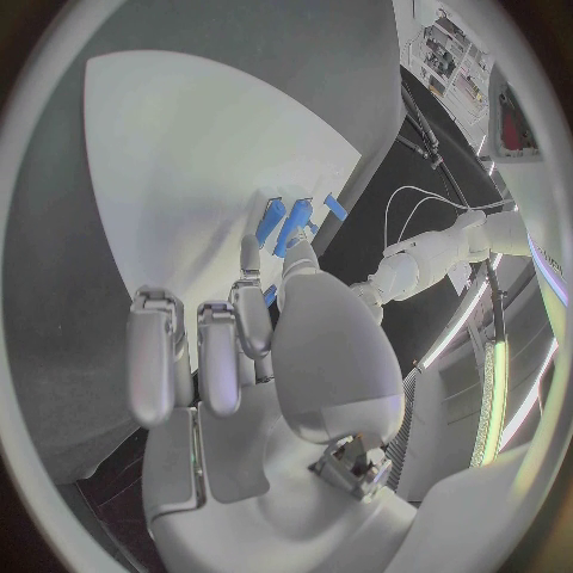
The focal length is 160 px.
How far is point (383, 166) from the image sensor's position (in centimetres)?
53.9

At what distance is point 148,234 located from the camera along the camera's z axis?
70 mm

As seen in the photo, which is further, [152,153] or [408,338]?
[408,338]

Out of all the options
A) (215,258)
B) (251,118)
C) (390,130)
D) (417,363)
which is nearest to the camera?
(251,118)

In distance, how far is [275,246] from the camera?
0.587 feet

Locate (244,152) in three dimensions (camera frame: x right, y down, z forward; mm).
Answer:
(-23, -68, 87)

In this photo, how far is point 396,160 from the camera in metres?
0.503

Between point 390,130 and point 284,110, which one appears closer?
point 284,110

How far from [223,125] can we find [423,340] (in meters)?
1.353

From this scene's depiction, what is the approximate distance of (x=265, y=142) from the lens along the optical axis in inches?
3.69

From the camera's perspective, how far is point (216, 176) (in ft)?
0.276

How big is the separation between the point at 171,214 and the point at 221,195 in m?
0.035

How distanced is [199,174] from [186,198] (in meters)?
0.013

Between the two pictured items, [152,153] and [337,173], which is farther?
[337,173]

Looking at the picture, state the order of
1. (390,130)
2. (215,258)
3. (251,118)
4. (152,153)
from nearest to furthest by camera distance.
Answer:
(152,153) → (251,118) → (215,258) → (390,130)

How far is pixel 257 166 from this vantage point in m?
0.104

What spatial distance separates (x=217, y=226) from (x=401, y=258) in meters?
0.373

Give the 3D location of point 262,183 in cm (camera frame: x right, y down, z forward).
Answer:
(-1.5, -6.7, 12.0)

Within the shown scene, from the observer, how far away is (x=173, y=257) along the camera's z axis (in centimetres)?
9.6

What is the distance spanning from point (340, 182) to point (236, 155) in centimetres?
24.7

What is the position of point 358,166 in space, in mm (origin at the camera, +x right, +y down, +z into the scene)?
(178, -220, 305)

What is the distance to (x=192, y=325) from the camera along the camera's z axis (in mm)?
177

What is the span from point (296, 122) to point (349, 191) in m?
0.357
